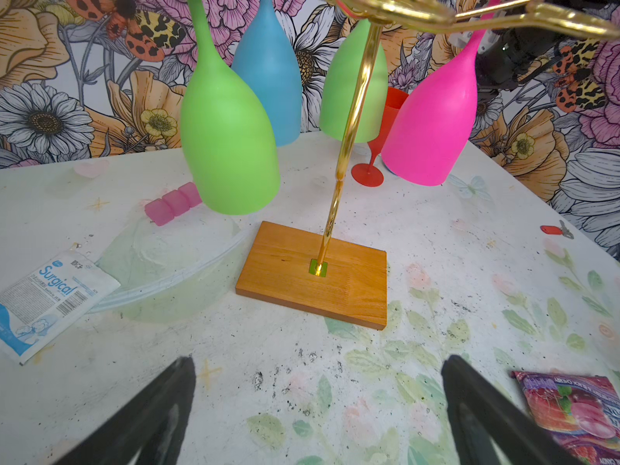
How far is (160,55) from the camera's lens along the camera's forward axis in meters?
0.458

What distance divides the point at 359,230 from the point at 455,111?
0.265 metres

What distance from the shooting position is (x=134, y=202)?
0.460 metres

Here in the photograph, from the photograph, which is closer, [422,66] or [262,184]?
[262,184]

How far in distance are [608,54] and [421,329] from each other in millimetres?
689

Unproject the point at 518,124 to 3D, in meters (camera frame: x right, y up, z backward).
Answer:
(0.586, 0.282, -0.697)

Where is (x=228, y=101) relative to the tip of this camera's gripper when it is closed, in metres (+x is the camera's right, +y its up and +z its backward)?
(-0.062, 0.135, -0.091)

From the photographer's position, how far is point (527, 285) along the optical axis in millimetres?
454

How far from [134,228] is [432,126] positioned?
44.7cm

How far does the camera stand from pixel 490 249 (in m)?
0.496

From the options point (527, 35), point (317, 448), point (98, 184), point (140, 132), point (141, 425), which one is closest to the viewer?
point (141, 425)

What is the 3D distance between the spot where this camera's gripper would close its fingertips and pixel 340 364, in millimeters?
269

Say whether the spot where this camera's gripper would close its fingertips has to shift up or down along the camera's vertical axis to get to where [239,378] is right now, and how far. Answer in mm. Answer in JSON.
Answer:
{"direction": "down", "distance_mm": 114}

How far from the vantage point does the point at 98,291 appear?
35.6cm

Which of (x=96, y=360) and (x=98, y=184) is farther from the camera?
(x=98, y=184)

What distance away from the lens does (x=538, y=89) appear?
25.14 inches

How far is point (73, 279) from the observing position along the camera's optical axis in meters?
0.360

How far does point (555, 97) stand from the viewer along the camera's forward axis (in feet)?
2.009

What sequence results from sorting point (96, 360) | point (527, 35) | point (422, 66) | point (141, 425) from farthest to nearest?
point (422, 66) > point (527, 35) > point (96, 360) > point (141, 425)

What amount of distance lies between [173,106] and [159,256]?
296mm

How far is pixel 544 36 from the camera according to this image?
0.339 metres

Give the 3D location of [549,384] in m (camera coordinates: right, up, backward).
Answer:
(0.311, -0.185, -0.330)

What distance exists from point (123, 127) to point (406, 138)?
0.532 m

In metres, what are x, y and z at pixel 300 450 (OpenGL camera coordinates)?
(-0.009, -0.216, -0.283)

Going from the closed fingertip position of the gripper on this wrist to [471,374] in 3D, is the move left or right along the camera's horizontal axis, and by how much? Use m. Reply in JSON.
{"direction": "right", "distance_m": 0.049}

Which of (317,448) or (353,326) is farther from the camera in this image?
(353,326)

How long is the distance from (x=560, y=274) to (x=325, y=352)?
48.3cm
